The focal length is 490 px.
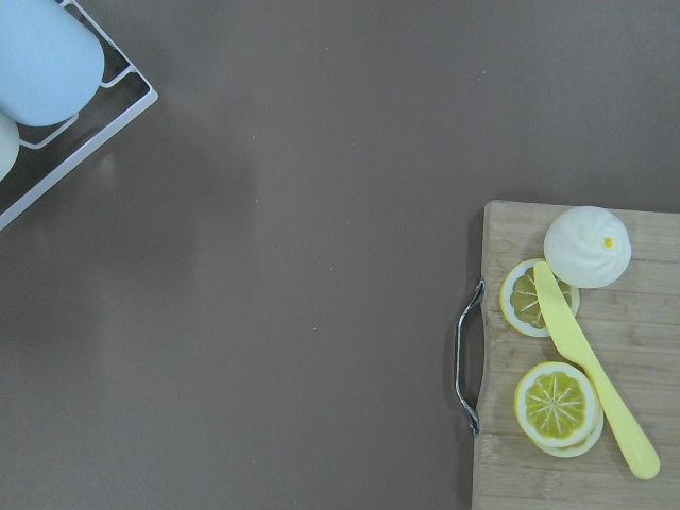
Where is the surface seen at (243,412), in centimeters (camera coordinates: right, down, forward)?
(-7.0, 11.3, 36.0)

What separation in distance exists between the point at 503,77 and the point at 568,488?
12.13 inches

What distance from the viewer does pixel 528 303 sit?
1.134 feet

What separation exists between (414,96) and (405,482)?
0.958ft

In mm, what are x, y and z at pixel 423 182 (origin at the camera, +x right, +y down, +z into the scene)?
(64, -58, 381)

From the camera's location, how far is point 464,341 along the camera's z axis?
367 millimetres

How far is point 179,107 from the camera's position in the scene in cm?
38.4

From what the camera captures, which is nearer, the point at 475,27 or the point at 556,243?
the point at 556,243

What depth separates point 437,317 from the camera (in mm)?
371

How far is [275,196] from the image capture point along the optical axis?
1.240 ft

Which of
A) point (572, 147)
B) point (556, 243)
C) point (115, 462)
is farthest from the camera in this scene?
point (572, 147)

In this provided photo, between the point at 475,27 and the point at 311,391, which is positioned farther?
the point at 475,27

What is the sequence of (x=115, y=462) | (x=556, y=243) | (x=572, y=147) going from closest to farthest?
1. (x=556, y=243)
2. (x=115, y=462)
3. (x=572, y=147)

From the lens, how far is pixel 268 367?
0.364m

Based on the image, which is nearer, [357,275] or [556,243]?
[556,243]

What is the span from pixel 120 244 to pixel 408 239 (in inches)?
8.56

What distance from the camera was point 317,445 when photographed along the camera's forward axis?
1.177ft

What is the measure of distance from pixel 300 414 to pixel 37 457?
191 mm

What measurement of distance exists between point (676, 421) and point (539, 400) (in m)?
0.108

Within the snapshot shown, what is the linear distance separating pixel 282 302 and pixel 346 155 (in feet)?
0.404

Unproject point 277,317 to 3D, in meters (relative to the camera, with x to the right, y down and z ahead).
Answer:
(-0.047, 0.044, 0.368)

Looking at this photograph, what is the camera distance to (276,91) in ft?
1.268

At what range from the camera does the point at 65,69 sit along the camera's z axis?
0.277 metres
